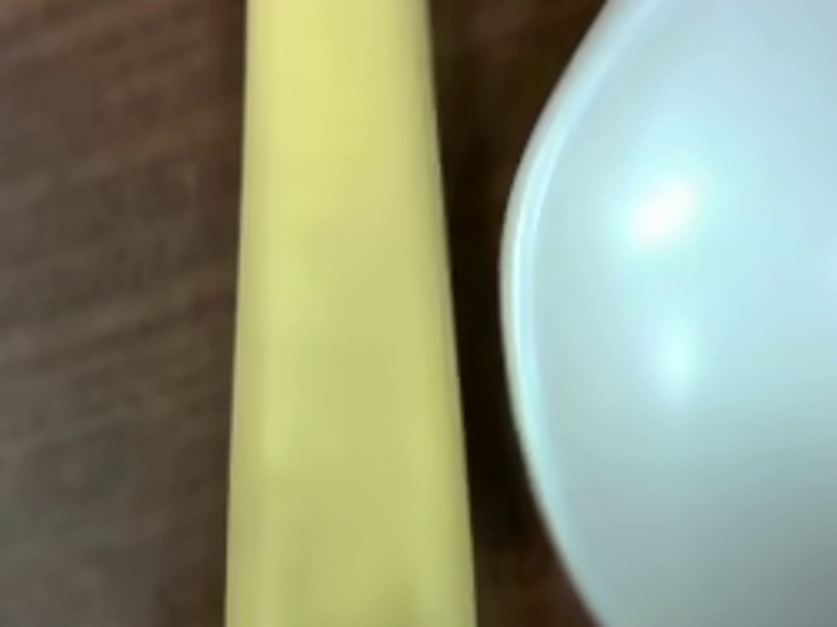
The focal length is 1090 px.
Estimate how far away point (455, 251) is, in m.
0.088
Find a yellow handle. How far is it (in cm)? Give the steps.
Pixel: (348, 565)
Opposite edges: (238, 385), (455, 385)
Span in pixels = 455 - 238 = 217 px
Actual span ~ 1.7 cm
Distance = focal length * actual span / span in pixels = 1090 * 1.7 / 217 = 8.5 cm
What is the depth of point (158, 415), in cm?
9.5
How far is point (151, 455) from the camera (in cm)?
9.6
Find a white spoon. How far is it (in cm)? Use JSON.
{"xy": [748, 215], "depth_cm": 7.7}
